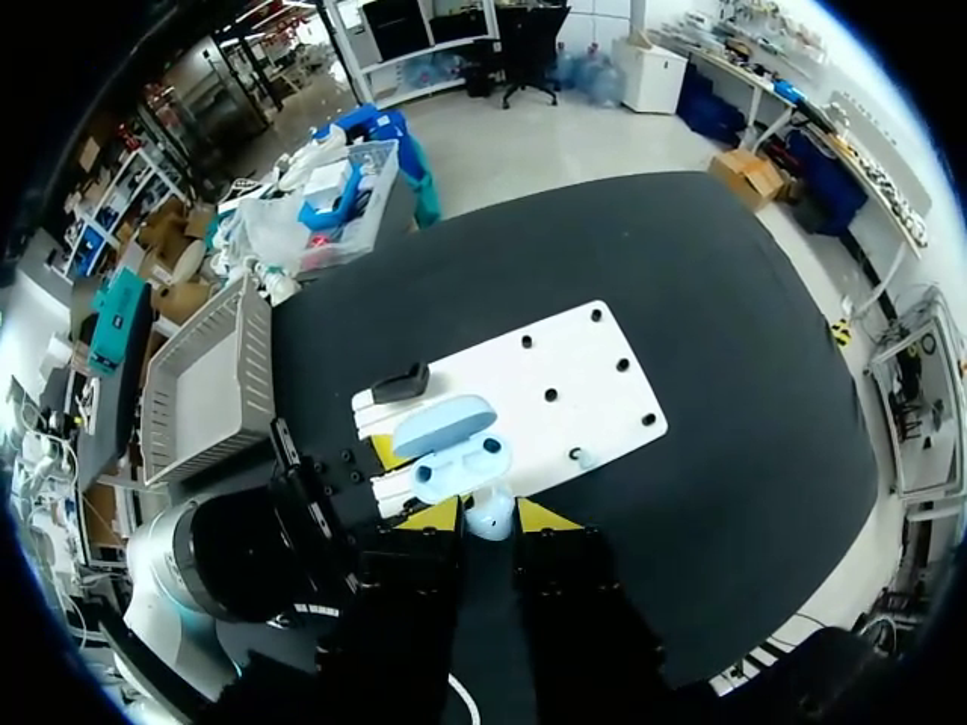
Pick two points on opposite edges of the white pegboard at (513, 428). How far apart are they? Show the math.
True size ≈ 15.8 cm
Edges: (480, 345), (538, 491)
Size in the image = √((538 - 480)² + (491 - 345)²) = 157 px
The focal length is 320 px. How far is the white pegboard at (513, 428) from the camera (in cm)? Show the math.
Distance = focal length × true size / size in the image = 320 × 15.8 / 157 = 32.2 cm
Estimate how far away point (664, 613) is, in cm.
22.6
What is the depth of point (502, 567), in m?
0.27
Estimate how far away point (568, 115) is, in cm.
168.5
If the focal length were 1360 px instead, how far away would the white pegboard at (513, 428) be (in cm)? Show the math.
Distance = focal length × true size / size in the image = 1360 × 15.8 / 157 = 136.9 cm
